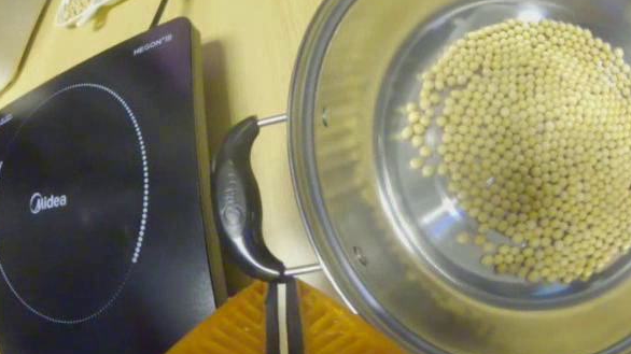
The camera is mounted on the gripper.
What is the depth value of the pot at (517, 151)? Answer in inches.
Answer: approximately 7.3 inches
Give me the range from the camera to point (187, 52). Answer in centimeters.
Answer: approximately 19.9 centimeters
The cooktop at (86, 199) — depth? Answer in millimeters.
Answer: approximately 185 millimeters
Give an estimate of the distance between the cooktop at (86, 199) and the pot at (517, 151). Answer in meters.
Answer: approximately 0.271 meters
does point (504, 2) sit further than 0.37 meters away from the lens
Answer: no
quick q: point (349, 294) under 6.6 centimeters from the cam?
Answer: no
